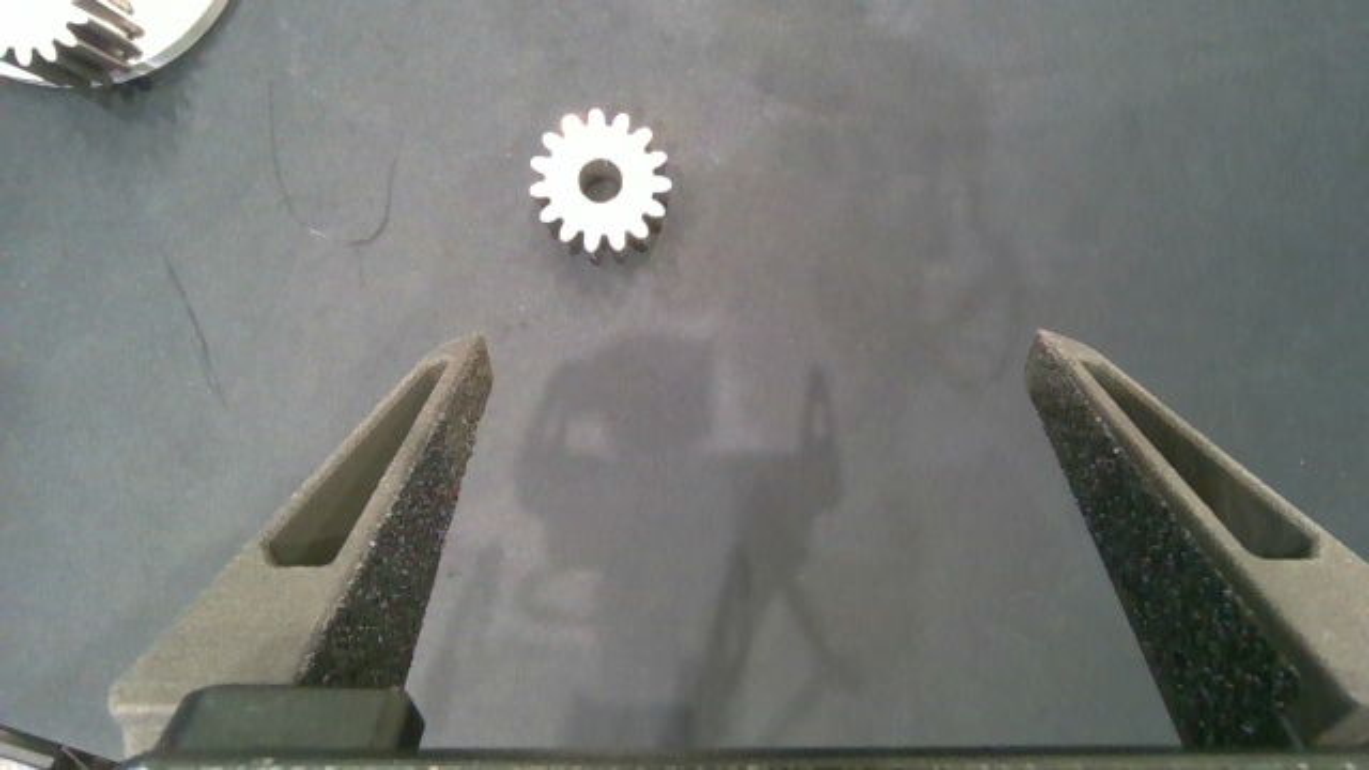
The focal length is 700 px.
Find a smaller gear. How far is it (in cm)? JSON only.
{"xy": [602, 189], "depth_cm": 26.7}
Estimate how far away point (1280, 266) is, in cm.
29.3
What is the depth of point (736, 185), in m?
0.277
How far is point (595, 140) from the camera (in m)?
0.242
